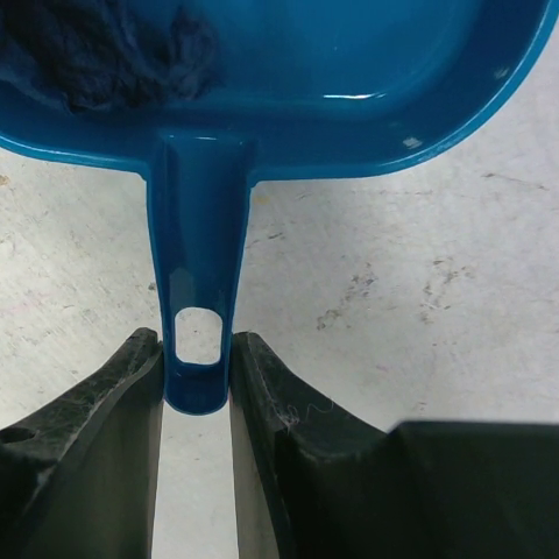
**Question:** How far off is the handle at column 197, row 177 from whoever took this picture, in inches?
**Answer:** About 4.2 inches from the camera.

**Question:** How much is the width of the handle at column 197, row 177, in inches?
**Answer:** Something like 0.8 inches.

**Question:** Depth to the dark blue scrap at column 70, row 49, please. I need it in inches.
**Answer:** Maybe 4.1 inches.

